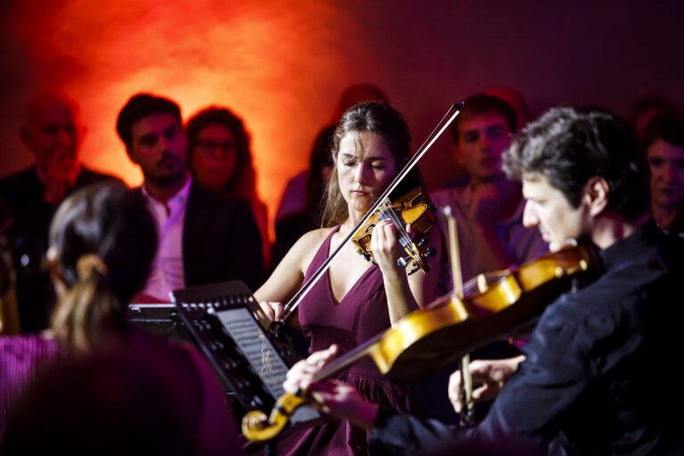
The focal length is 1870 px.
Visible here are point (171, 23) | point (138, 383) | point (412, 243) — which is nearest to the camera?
point (138, 383)

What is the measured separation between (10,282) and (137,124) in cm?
423

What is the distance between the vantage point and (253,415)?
3.98 m

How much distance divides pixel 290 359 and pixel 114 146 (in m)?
5.84

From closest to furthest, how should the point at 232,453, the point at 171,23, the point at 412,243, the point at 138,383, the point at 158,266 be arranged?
the point at 138,383 → the point at 232,453 → the point at 412,243 → the point at 158,266 → the point at 171,23

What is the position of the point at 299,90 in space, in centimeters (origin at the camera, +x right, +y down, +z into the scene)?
(-24, -78, 1066)

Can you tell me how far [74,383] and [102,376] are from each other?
0.06 meters

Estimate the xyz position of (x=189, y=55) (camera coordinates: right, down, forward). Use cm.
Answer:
(-85, -96, 1045)

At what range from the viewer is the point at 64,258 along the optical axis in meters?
3.40

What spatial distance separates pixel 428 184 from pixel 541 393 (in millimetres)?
6917

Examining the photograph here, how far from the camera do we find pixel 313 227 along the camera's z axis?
8.16 meters

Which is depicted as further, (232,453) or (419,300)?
(419,300)

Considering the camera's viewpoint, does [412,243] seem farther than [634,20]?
No

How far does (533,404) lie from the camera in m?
3.74

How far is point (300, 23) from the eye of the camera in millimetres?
10625

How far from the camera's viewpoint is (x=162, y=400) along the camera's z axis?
8.91 ft

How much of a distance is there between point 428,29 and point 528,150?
261 inches

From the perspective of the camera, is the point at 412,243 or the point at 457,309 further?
the point at 412,243

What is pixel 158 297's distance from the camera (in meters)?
8.26

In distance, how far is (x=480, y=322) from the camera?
3.76m

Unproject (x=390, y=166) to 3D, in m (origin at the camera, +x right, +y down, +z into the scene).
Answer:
(0.16, -0.20, 6.07)

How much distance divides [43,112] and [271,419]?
20.3 feet

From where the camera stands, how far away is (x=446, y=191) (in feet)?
32.3
